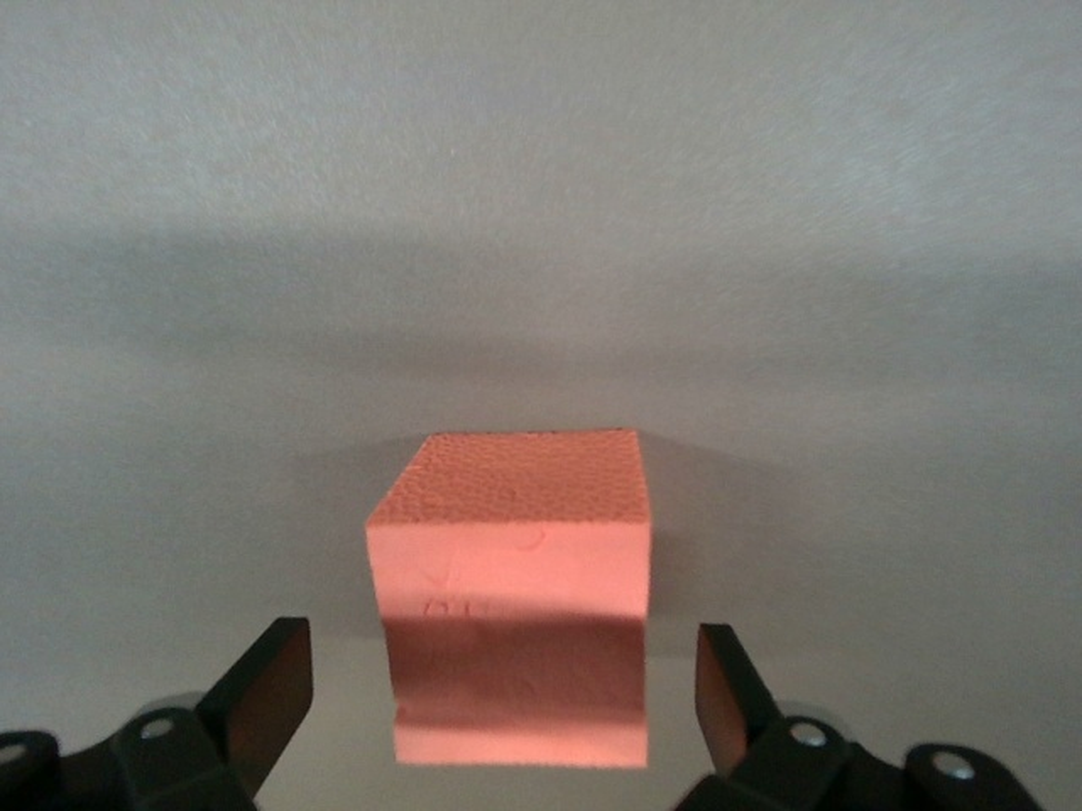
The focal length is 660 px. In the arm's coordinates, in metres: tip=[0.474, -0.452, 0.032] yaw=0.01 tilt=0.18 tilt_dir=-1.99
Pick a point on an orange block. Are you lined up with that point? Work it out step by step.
Orange block: at (509, 539)
Going straight down, the gripper lands at: (505, 660)
Gap right in the image ~ 0.005 m
Gap up in the image ~ 0.044 m
Image right, in the arm's axes = (cos(yaw), sin(yaw)) = (cos(0.01), sin(0.01)) = (1.000, 0.010)
Image up, in the arm's axes = (-sin(yaw), cos(yaw)) = (-0.010, 1.000)
Move = gap right * image right + gap up * image up = 0.005 * (1.000, 0.010) + 0.044 * (-0.010, 1.000) = (0.005, 0.044) m
Target = tip + move = (0.474, -0.452) + (0.005, 0.044) = (0.479, -0.408) m
Length of the move = sqrt(0.005**2 + 0.044**2) = 0.044 m
Lined up (within 0.02 m)? 0.044 >= 0.02, so no
